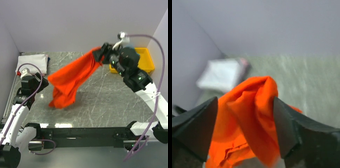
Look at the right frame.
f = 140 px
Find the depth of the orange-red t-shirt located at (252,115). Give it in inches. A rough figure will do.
6in

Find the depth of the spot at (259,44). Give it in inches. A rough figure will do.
30in

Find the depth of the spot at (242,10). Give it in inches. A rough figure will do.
24in

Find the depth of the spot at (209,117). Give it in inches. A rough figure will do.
5in

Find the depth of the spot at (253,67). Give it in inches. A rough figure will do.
32in

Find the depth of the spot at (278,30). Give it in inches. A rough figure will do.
24in

